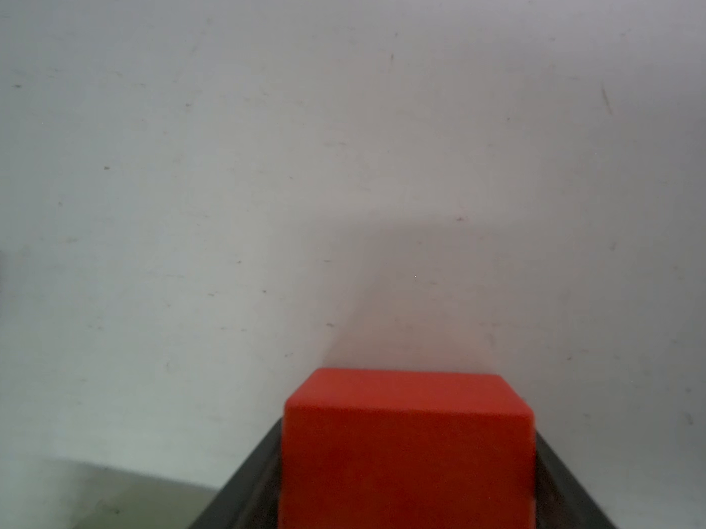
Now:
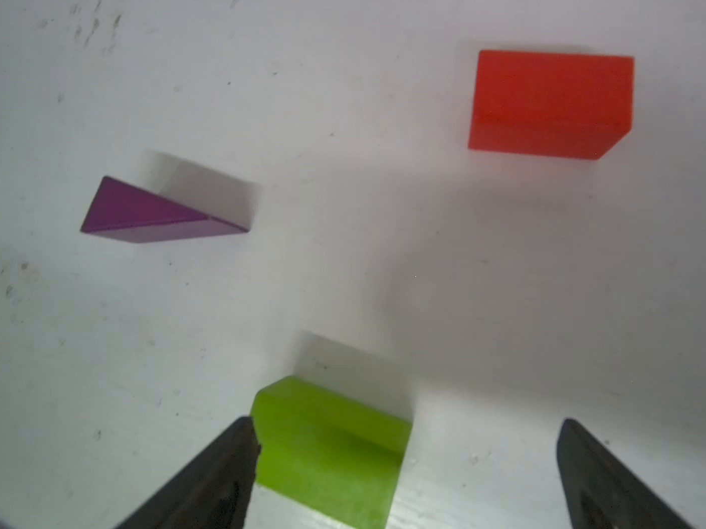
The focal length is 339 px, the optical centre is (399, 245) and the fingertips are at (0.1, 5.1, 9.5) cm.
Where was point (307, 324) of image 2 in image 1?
[85, 452]
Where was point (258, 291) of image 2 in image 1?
[7, 414]
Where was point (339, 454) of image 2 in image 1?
out of view
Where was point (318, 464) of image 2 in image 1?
out of view
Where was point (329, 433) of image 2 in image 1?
out of view
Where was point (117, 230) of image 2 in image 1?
out of view
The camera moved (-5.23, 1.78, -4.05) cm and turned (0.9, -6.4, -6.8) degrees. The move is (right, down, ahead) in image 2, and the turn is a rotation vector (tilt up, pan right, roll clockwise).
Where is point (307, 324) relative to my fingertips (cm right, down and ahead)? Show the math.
Match in image 1: (85, 452)
Lens distortion: small
With the camera's turn undone = (85, 452) rotated by (-0.9, 6.4, 6.8) degrees = (127, 406)
Disparity in x = 127 - 307 = -180 px
Pixels from centre = 127 - 399 = -272 px
Depth = (focal length * move right - pixels from centre * move ahead) / disparity = (339 * (-5.23) - (-272) * (-4.05)) / (-180) = (-1772.97 - 1101.6) / (-180) = -2874.57 / (-180) = 16.0 cm
Right of the camera: about -4.3 cm
Down from the camera: about 3.5 cm
Offset = (right, down, depth) - fingertips = (-4.3, 3.5, 16.0) - (0.1, 5.1, 9.5) = (-4.4, -1.6, 6.5) cm
If I closed now, would that point be between the fingertips? no
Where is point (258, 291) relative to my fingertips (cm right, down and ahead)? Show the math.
Match in image 1: (7, 414)
Lens distortion: small
With the camera's turn undone = (7, 414) rotated by (-0.9, 6.4, 6.8) degrees = (69, 361)
Disparity in x = 69 - 258 = -189 px
Pixels from centre = 69 - 399 = -330 px
Depth = (focal length * move right - pixels from centre * move ahead) / disparity = (339 * (-5.23) - (-330) * (-4.05)) / (-189) = (-1772.97 - 1336.5) / (-189) = -3109.47 / (-189) = 16.5 cm
Right of the camera = (x - centre x) * depth / focal length = (258 - 399) * 16.5 / 339 = -6.9 cm
Down from the camera = (y - centre y) * depth / focal length = (291 - 245) * 16.5 / 339 = 2.2 cm
Offset = (right, down, depth) - fingertips = (-6.9, 2.2, 16.5) - (0.1, 5.1, 9.5) = (-7.0, -2.9, 7.0) cm
If I closed now, would that point be between the fingertips? no
